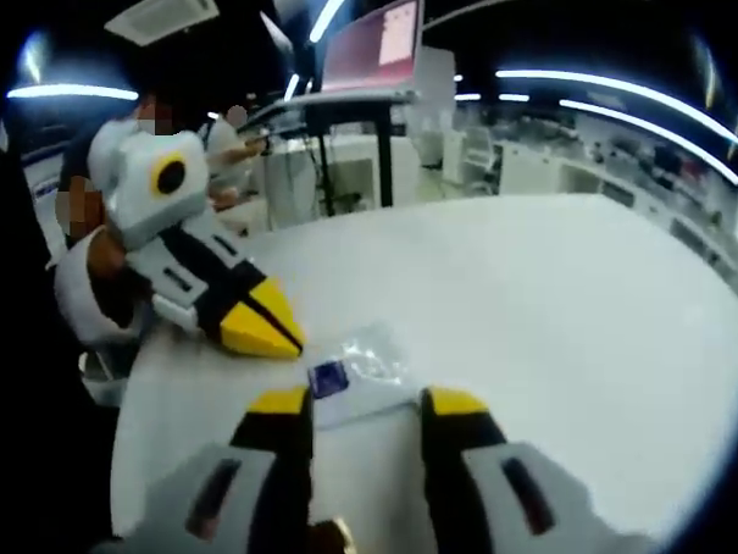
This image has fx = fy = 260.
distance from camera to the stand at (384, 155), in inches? 23.4 in
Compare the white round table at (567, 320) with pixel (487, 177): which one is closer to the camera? The white round table at (567, 320)
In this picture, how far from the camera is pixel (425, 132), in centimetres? 375.2 cm
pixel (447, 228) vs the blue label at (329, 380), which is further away Pixel (447, 228)
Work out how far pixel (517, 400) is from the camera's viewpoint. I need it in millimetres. 112 mm
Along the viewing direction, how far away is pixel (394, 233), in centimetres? 29.4 cm
